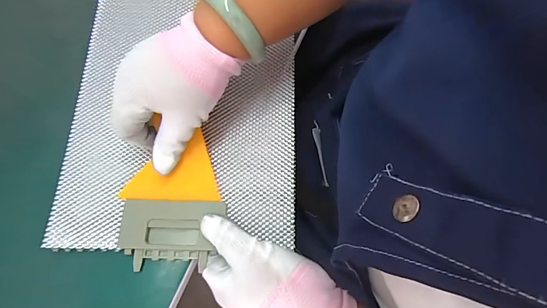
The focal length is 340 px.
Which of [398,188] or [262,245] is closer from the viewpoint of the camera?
[398,188]

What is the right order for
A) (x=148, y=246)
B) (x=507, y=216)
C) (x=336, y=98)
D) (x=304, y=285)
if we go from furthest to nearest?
(x=336, y=98)
(x=148, y=246)
(x=304, y=285)
(x=507, y=216)

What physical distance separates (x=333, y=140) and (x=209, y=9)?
0.538ft

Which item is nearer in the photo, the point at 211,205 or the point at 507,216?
the point at 507,216

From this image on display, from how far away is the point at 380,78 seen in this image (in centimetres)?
23.4

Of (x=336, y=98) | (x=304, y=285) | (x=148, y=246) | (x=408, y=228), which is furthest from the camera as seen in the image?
(x=336, y=98)

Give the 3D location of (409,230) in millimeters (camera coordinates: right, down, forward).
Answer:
(64, 36, 160)

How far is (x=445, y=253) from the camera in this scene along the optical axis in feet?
0.466

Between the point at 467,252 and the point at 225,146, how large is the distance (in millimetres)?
220

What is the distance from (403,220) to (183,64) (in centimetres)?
18.2

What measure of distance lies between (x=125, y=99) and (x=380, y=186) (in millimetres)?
189

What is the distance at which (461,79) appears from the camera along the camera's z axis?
6.28 inches

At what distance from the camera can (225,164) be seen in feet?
1.006

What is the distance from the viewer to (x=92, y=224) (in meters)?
0.288

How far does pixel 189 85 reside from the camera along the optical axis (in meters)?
0.253

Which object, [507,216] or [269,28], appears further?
[269,28]

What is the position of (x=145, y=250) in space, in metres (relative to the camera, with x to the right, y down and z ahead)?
(-0.104, 0.079, 0.282)

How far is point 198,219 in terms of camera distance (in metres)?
0.290

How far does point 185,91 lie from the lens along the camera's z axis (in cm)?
25.4

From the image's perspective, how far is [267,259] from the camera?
0.245 meters

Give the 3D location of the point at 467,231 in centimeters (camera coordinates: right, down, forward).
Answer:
(8.0, 3.2, 13.8)

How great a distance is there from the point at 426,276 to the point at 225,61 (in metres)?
0.195

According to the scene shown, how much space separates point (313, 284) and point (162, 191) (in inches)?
5.74
